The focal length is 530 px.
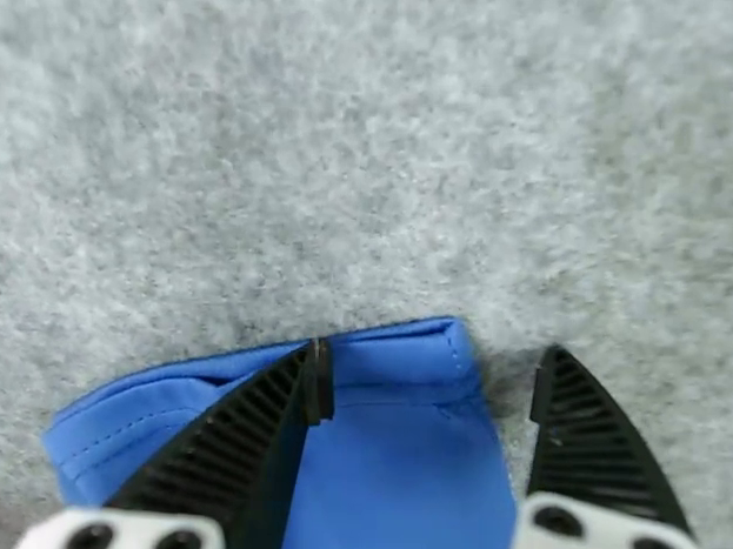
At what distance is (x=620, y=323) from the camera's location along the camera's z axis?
112 mm

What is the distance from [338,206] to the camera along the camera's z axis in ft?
0.36

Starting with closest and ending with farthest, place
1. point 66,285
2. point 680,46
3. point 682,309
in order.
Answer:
point 680,46 < point 682,309 < point 66,285

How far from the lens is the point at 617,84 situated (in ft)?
0.29

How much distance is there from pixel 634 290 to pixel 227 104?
8.7 centimetres

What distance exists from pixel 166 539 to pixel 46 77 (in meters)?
0.09

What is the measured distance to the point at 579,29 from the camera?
8.5cm

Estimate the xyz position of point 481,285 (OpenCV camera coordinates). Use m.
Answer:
(0.024, 0.002, 0.113)

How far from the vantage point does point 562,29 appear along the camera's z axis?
8.5 centimetres

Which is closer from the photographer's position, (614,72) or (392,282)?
(614,72)

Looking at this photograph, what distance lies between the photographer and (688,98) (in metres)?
0.09

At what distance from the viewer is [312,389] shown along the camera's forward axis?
0.12 meters

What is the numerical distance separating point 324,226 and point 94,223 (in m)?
0.06

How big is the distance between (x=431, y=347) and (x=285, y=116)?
5.7cm

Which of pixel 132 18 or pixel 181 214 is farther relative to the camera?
pixel 181 214

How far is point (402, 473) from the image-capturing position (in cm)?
13.8

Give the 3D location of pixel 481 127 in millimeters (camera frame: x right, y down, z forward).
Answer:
(20, -26, 95)

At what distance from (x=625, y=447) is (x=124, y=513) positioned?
7.9cm

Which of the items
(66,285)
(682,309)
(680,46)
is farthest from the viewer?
(66,285)

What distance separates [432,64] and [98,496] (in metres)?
0.14

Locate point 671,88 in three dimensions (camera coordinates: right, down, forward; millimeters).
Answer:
(49, -30, 87)

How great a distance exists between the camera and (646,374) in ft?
0.39

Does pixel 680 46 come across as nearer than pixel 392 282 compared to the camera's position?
Yes
